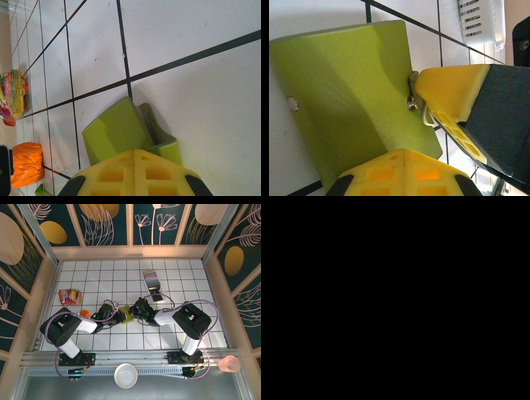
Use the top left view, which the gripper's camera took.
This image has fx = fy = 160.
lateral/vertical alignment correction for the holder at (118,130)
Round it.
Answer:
left by 1 centimeter, then up by 0 centimeters
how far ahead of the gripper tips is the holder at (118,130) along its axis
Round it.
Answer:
about 2 centimeters
